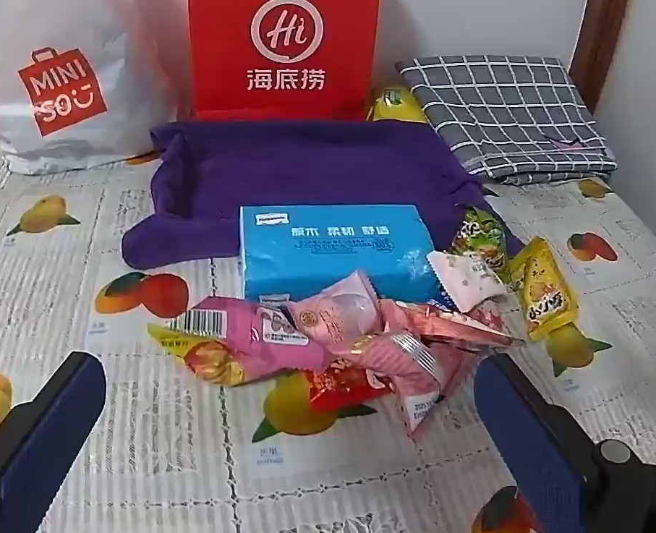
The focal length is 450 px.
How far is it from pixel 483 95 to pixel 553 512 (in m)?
0.65

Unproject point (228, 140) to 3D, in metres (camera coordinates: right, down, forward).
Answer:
(-0.122, -0.155, 0.526)

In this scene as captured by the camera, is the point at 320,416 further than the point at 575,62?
No

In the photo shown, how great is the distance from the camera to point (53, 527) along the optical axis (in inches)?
7.99

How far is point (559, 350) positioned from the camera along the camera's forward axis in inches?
13.99

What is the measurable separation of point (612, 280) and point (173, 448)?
46.7cm

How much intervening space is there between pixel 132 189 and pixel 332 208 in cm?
24.0

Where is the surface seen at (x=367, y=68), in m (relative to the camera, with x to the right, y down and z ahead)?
(0.054, -0.247, 0.519)

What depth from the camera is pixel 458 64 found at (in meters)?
0.61

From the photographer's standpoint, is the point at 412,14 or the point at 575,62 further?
the point at 575,62

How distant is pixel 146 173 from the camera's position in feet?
1.59

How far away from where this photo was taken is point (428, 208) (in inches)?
19.04

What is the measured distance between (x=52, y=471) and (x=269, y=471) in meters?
0.21

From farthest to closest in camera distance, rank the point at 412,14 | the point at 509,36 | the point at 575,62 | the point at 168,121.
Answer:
the point at 575,62 > the point at 509,36 > the point at 412,14 > the point at 168,121

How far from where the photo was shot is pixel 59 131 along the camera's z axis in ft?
1.41

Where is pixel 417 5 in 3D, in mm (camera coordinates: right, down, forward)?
(142, -384, 573)

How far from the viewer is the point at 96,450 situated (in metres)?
0.25

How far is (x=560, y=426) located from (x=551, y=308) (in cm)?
32.0

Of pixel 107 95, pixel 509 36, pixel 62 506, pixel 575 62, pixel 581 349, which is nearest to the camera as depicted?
pixel 62 506

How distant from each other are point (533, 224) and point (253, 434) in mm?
396

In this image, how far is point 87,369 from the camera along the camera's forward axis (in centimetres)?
9.2

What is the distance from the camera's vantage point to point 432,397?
278mm

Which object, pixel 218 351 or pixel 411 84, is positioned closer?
pixel 218 351
